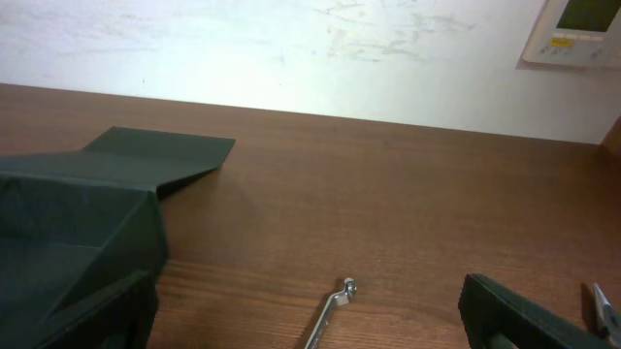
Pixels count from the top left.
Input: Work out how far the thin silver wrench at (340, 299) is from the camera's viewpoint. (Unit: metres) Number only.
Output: 0.280
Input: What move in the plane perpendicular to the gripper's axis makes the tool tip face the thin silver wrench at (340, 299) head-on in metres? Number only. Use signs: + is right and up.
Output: [0.028, -0.147]
